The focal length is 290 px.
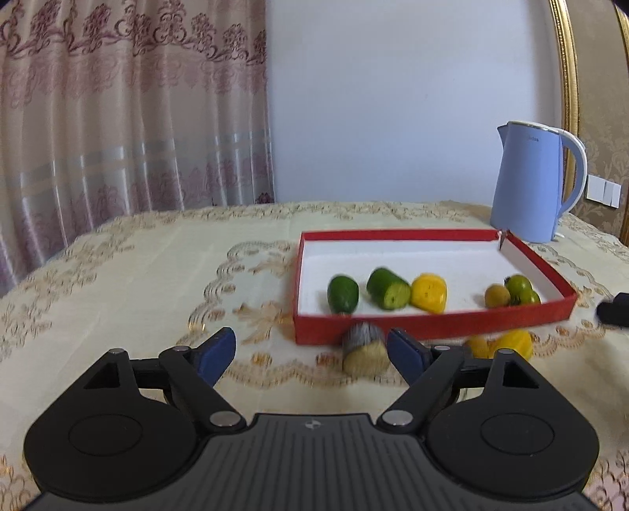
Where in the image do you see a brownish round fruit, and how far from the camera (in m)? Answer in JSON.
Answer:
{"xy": [496, 296], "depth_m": 0.266}

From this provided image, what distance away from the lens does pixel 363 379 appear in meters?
0.211

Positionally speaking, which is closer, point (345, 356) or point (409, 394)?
point (409, 394)

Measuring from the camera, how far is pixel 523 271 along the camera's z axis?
0.340 metres

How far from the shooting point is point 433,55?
851mm

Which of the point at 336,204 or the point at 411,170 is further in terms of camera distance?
the point at 411,170

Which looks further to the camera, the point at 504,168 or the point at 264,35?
the point at 264,35

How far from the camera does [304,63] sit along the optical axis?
1084 millimetres

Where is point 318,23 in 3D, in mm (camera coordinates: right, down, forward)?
(28, -1040, 974)

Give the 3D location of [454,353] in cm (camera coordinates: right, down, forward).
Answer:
(5.1, 3.3, 9.3)

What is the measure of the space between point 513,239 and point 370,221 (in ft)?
0.867

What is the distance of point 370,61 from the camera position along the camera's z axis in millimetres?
974

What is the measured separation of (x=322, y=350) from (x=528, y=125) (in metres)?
0.537

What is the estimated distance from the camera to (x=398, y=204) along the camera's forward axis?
652 millimetres

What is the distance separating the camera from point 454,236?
398 millimetres

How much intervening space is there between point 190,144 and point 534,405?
3.571 ft

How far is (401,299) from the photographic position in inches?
11.06

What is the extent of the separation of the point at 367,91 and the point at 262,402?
1.190 m
